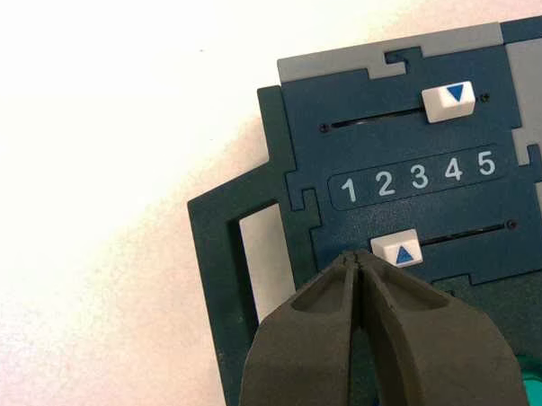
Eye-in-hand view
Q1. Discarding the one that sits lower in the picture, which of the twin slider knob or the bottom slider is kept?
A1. the twin slider knob

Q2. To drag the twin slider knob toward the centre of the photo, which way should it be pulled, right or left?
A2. left

